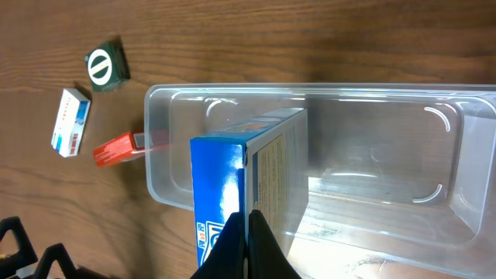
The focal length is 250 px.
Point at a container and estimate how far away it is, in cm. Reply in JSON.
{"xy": [401, 201], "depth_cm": 27.0}
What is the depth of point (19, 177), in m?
0.604
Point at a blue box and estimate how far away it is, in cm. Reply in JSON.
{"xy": [250, 156], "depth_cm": 9.6}
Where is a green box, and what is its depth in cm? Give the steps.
Location: (107, 70)
Endpoints: (88, 72), (126, 60)
Size in the image = sqrt((126 - 88)^2 + (72 - 60)^2) = 40 px
Physical size: about 6.6 cm
Depth = focal length * physical size / size in the image = 250 * 6.6 / 40 = 41.2 cm
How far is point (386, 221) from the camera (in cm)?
28.0
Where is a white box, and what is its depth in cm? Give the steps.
Location: (74, 103)
Endpoints: (62, 156), (78, 91)
Size in the image = sqrt((78 - 62)^2 + (156 - 91)^2) = 67 px
Physical size: about 13.0 cm
Depth = focal length * physical size / size in the image = 250 * 13.0 / 67 = 48.5 cm
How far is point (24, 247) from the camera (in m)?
0.316
